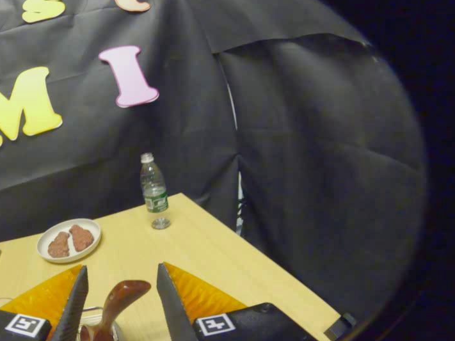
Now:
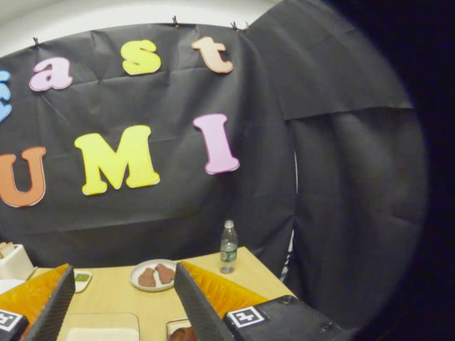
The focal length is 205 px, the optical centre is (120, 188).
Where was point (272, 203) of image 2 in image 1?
[208, 142]
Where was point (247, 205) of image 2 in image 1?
[178, 144]
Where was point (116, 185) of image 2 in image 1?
[12, 136]
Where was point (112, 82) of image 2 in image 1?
[9, 33]
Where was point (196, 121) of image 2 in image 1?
[102, 55]
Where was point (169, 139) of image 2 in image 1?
[71, 77]
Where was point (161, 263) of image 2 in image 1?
[76, 224]
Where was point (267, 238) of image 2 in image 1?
[210, 184]
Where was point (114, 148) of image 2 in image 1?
[7, 95]
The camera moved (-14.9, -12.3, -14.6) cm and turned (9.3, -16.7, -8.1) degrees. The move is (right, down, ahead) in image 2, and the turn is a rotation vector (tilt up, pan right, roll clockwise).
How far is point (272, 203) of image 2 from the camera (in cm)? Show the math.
In image 1: (208, 142)
Lens distortion: too large to triangulate
Depth by eye ≈ 83.5 cm
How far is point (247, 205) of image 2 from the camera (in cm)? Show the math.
In image 1: (178, 144)
Lens distortion: too large to triangulate
Depth by eye ≈ 85.8 cm
